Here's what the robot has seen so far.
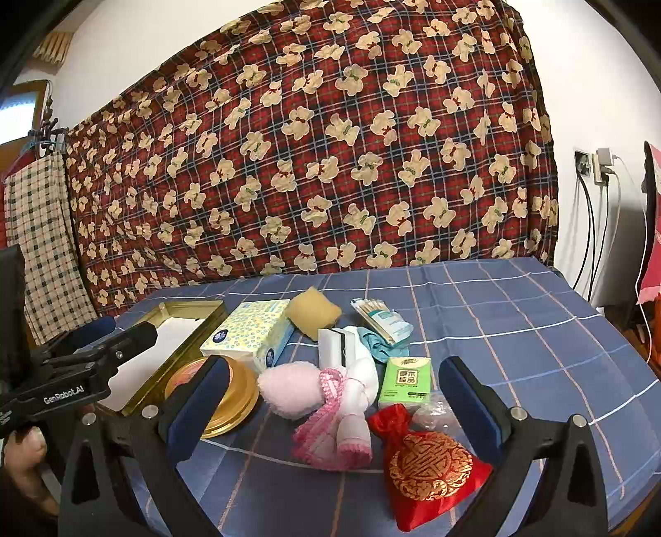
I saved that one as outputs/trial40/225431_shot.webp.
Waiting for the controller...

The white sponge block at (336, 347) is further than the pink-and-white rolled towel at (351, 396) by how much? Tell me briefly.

Estimated 0.060 m.

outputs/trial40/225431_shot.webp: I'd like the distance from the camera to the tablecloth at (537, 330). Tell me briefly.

Roughly 0.278 m from the viewpoint.

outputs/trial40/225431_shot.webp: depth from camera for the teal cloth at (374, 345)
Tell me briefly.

About 0.290 m from the camera.

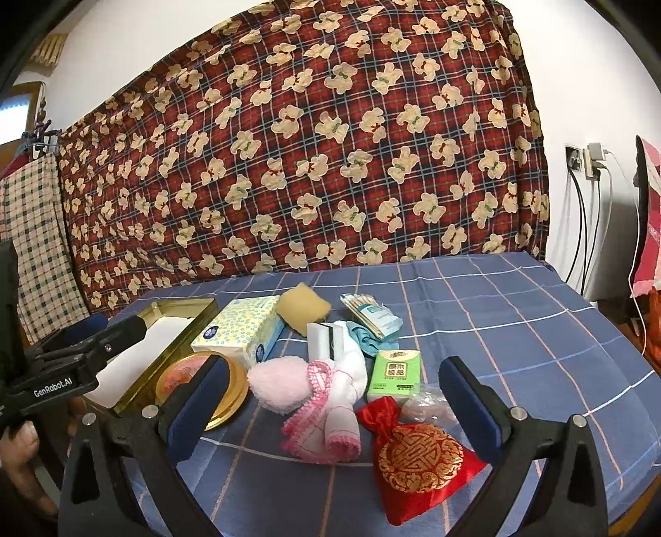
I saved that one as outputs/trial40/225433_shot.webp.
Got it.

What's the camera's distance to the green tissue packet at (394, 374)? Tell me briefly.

Depth: 0.233 m.

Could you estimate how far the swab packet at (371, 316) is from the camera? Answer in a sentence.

I'd say 0.314 m.

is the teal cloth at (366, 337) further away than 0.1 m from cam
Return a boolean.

True

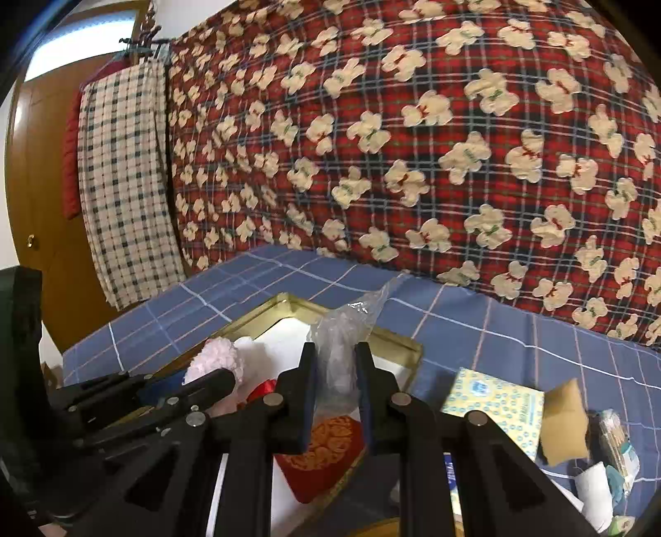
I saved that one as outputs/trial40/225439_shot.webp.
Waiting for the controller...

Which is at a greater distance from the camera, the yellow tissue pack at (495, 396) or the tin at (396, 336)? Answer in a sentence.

The tin is further.

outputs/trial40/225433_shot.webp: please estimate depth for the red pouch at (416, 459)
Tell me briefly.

Depth: 0.139 m.

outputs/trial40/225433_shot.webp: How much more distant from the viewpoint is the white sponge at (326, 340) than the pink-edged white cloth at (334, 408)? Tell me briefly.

Around 0.076 m, I think.

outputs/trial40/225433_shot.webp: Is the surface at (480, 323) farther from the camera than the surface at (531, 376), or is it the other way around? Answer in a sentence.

I think the surface at (480, 323).

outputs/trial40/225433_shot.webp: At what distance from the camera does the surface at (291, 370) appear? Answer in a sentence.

It's about 0.254 m away.

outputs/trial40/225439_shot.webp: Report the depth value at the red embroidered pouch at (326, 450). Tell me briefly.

Close to 0.152 m.

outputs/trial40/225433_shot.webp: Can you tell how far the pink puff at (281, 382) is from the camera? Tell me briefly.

Approximately 0.239 m.

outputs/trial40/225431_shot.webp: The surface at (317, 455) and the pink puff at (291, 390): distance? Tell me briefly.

approx 0.080 m

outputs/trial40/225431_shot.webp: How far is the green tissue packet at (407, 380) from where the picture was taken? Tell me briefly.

0.233 m from the camera.

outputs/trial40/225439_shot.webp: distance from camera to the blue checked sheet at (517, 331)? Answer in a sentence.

Its depth is about 0.299 m.

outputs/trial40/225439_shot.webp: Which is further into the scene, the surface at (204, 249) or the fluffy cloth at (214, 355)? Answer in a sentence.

The surface at (204, 249) lies farther out.

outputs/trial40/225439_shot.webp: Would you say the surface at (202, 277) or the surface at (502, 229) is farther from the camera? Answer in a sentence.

The surface at (202, 277) is further.

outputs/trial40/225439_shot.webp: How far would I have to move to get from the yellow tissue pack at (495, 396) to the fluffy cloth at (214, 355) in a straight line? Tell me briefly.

approx 0.210 m

